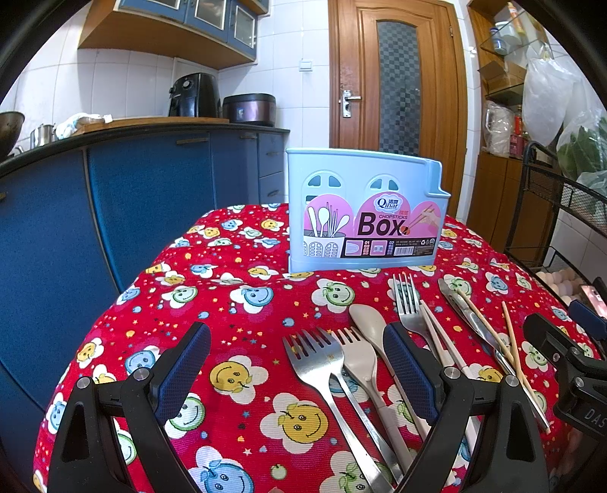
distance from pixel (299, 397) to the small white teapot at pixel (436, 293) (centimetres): Not in the image
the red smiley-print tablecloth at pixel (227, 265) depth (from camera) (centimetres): 29
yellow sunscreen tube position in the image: Not in this picture
